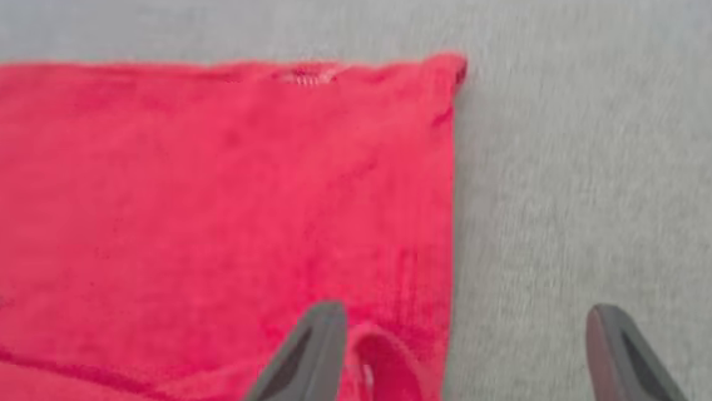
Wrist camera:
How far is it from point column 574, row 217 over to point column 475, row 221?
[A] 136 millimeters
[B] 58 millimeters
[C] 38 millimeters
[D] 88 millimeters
C

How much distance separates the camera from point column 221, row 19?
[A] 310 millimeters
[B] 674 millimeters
A

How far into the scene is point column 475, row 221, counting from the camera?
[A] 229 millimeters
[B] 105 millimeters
A

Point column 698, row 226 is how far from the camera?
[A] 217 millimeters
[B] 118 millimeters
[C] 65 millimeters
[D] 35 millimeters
A

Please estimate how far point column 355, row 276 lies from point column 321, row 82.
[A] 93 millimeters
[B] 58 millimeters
A

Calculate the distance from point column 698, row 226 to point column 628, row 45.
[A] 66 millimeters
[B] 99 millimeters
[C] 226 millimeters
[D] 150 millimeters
B

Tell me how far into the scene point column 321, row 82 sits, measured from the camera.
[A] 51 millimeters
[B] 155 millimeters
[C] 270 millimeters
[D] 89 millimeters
C

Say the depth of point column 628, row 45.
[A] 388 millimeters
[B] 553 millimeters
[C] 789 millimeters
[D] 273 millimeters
D

